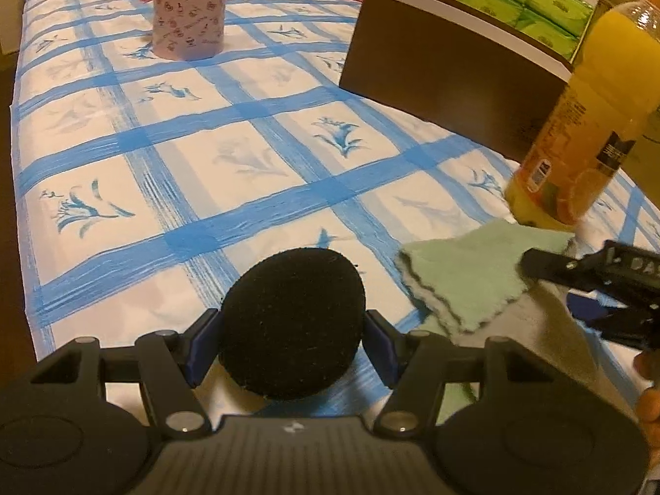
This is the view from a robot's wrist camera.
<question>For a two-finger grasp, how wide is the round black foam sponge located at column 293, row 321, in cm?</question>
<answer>About 5.6 cm.</answer>
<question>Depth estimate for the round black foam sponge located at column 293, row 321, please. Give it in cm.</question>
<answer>About 13.6 cm.</answer>
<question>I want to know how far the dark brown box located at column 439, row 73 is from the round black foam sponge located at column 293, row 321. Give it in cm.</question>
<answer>About 31.8 cm.</answer>
